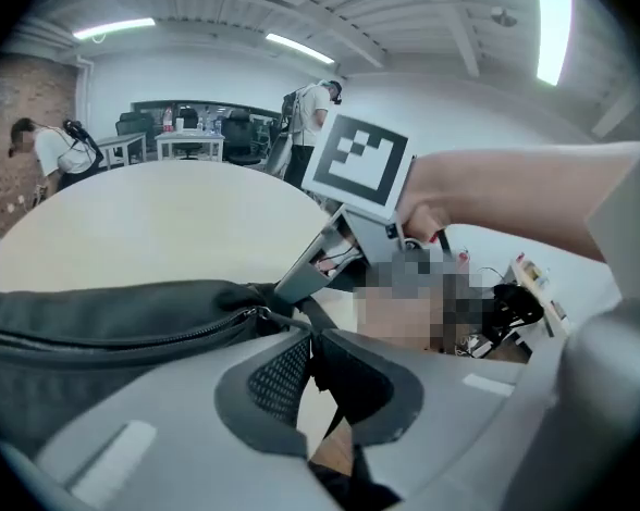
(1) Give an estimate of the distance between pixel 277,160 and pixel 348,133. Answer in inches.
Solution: I get 66.5 in.
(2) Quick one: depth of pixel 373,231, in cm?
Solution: The camera is 11.5 cm from pixel 373,231.
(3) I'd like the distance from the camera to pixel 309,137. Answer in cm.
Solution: Looks like 134.9 cm.
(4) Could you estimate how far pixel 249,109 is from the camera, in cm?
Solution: 280.5 cm, roughly.
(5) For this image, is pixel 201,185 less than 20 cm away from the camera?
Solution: No
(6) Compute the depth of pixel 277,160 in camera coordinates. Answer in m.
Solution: Roughly 1.468 m from the viewpoint.
